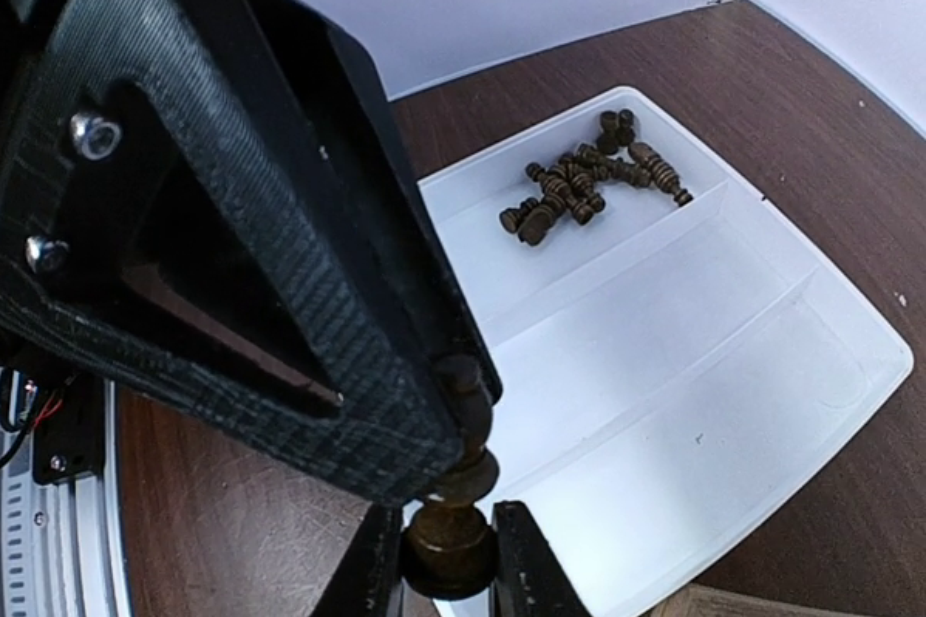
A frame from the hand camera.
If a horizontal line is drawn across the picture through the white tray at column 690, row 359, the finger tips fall below it.
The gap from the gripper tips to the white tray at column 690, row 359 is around 22 cm.
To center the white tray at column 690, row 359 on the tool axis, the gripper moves 14 cm to the right and 8 cm down.
